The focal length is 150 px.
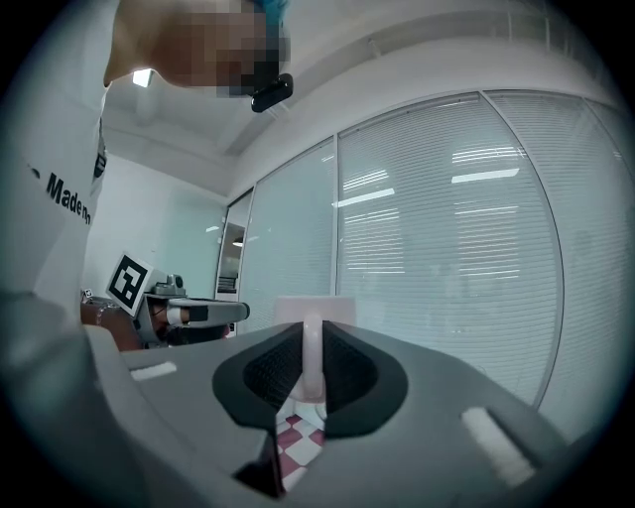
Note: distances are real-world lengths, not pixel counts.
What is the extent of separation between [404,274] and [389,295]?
126 millimetres

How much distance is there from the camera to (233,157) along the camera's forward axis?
2.616 meters

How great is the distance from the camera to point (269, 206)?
5.010 feet

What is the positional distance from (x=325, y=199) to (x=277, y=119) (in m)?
2.153

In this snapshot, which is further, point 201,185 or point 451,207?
point 201,185

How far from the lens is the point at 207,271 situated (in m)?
2.216

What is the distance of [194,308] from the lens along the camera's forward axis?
13.2 centimetres

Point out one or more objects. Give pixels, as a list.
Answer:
- white handle [313,357]

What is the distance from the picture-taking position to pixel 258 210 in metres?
1.670

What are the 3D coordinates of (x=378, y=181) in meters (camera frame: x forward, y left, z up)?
(0.837, -0.371, 0.436)

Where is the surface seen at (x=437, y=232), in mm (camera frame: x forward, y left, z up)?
(600, -563, 91)

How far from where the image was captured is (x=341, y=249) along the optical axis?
0.907 metres

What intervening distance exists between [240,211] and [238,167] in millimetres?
1104

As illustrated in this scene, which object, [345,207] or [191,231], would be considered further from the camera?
[191,231]

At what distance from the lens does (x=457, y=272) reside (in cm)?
51.3

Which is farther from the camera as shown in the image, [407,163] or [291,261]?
[291,261]

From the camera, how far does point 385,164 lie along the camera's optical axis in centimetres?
82.4

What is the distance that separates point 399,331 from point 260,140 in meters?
3.168
